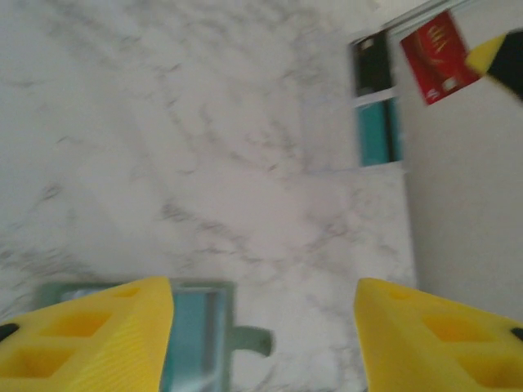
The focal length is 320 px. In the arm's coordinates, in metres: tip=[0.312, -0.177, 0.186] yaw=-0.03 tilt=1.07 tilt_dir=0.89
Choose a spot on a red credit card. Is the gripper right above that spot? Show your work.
Red credit card: pixel (437, 45)
Going straight down, the gripper lands at: (69, 282)
Gap right in the picture ≈ 0.255 m
Gap up in the picture ≈ 0.241 m
Picture right, in the arm's axes = (cos(yaw), sin(yaw)) = (cos(-0.03), sin(-0.03)) = (1.000, -0.030)
Picture up, in the arm's axes = (-sin(yaw), cos(yaw)) = (0.030, 1.000)
Move = gap right * picture right + gap up * picture up = 0.255 * (1.000, -0.030) + 0.241 * (0.030, 1.000) = (0.262, 0.233) m
Goal = tip + move = (0.312, -0.177) + (0.262, 0.233) = (0.574, 0.056) m
Distance to move = sqrt(0.262^2 + 0.233^2) = 0.351 m
Lined up (within 0.02 m)? 0.351 >= 0.02, so no
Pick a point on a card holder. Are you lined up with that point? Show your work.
Card holder: pixel (198, 331)
Going straight down, the gripper lands at: (69, 282)
Gap right in the picture ≈ 0.099 m
Gap up in the picture ≈ -0.038 m
Picture right, in the arm's axes = (cos(yaw), sin(yaw)) = (cos(-0.03), sin(-0.03)) = (1.000, -0.030)
Picture up, in the arm's axes = (-sin(yaw), cos(yaw)) = (0.030, 1.000)
Move = gap right * picture right + gap up * picture up = 0.099 * (1.000, -0.030) + (-0.038) * (0.030, 1.000) = (0.098, -0.041) m
Goal = tip + move = (0.312, -0.177) + (0.098, -0.041) = (0.410, -0.218) m
Distance to move = sqrt(0.098^2 + (-0.041)^2) = 0.106 m
Lined up (within 0.02 m)? 0.106 >= 0.02, so no
